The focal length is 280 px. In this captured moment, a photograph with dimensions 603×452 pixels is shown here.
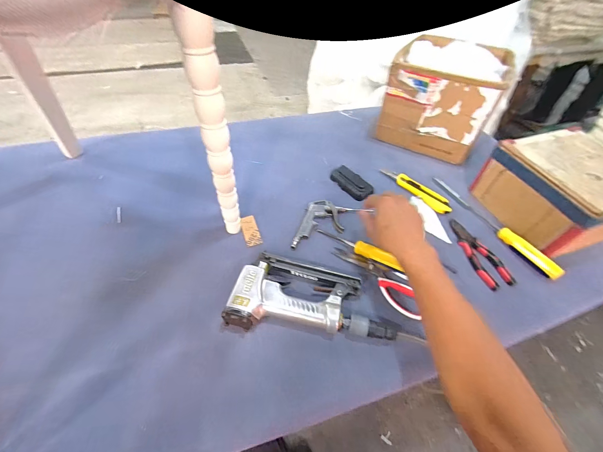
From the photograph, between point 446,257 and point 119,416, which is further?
point 446,257

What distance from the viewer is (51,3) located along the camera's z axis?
0.584 ft

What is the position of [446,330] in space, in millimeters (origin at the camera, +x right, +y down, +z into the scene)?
(170, 122, 323)

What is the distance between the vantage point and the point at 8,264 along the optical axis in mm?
478

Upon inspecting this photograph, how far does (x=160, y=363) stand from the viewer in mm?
387

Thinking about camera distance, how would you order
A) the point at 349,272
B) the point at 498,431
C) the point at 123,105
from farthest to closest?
the point at 123,105, the point at 349,272, the point at 498,431

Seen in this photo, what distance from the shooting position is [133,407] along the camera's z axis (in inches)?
13.89

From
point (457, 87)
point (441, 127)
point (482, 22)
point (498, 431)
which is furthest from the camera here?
point (482, 22)

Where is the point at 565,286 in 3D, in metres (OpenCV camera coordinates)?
(0.462, 0.106, 0.483)

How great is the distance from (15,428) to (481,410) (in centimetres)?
53.3

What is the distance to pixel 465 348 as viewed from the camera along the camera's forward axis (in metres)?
0.307

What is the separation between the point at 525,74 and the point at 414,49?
1.830 metres

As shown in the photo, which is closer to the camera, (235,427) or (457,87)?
(235,427)

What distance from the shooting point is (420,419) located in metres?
0.976

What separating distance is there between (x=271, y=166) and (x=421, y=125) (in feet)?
1.265

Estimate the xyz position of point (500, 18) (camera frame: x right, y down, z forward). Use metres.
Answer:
(0.842, -0.880, 1.166)

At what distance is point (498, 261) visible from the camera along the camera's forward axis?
0.507 m

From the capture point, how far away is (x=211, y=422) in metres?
0.354

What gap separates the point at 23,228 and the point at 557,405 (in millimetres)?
1800

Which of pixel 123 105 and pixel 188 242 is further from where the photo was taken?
pixel 123 105

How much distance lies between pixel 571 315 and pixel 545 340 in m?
1.011

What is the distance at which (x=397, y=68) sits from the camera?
0.637 meters

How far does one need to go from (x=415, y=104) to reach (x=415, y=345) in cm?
54.5
